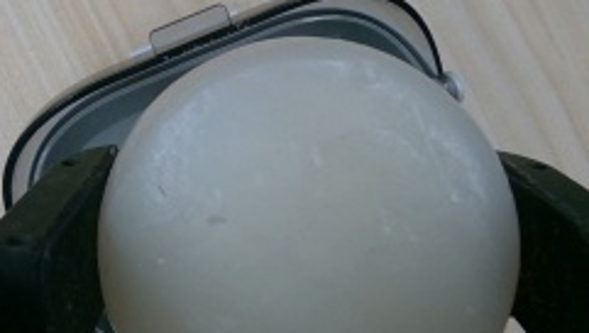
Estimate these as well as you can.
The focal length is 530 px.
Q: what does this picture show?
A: a close-up of a rounded whitish object between two dark gripper fingers, with a grey container behind it on a pale wood-grain surface.
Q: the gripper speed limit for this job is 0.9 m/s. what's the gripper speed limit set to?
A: 0.9 m/s
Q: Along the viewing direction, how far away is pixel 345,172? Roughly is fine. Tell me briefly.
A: Maybe 7 centimeters.
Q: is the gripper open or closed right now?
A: open, around the rounded object
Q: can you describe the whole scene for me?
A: a big, smooth, rounded off-white object fills most of the view, with a dark gripper finger on each side of it. behind it is a grey container with a dark rim and a clear tab, sitting on a light wood-look surface.
